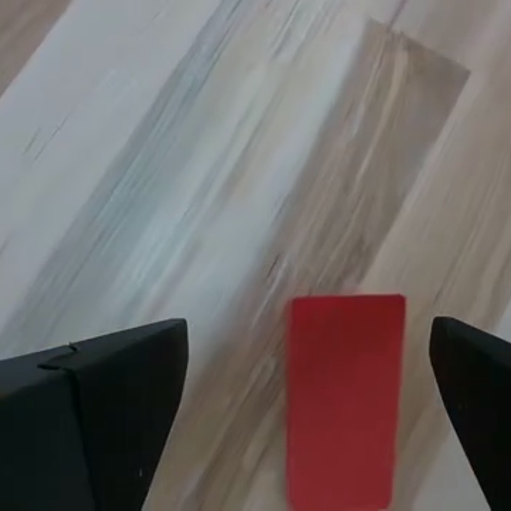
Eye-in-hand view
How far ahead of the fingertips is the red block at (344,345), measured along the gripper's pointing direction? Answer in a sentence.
The approach-axis offset between the TCP and the red block at (344,345) is 2.7 cm.
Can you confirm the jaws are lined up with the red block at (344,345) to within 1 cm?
No.
